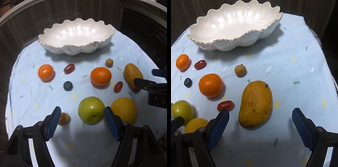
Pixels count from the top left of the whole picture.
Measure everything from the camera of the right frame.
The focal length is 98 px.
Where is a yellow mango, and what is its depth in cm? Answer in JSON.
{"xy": [255, 103], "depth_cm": 13.4}
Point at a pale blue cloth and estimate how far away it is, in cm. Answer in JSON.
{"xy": [290, 74], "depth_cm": 19.0}
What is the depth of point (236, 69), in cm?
18.6
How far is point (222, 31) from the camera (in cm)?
27.8
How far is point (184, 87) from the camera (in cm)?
18.3
